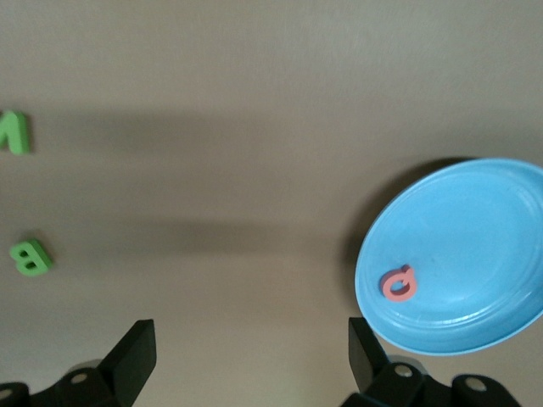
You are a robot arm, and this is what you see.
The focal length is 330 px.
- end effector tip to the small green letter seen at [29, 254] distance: 9.2 inches
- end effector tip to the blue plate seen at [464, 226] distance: 9.0 inches
